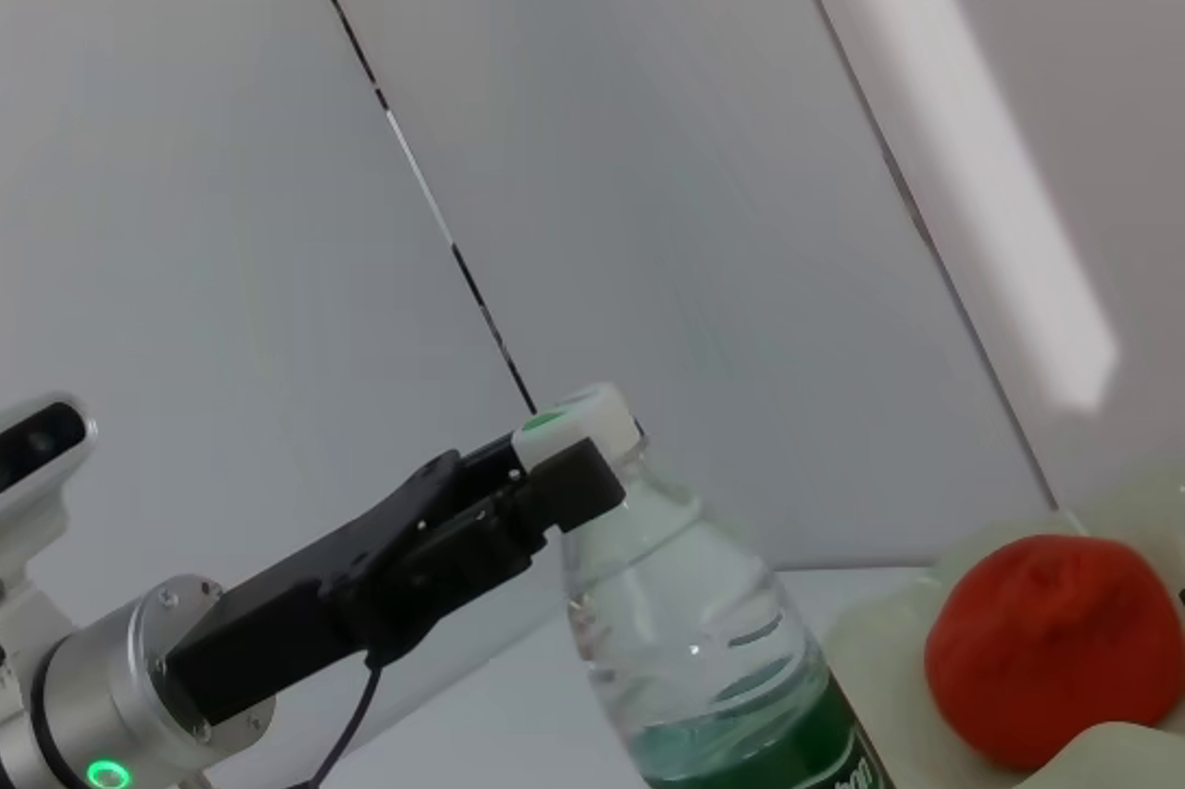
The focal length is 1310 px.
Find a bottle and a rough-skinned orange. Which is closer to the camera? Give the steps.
Bottle: pixel (718, 696), depth ≈ 34.1 cm
Rough-skinned orange: pixel (1053, 646), depth ≈ 44.1 cm
Comparison: 34.1 < 44.1
Closer: bottle
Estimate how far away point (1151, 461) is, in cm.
58.4
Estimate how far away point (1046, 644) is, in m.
0.442
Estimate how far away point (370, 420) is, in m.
0.955
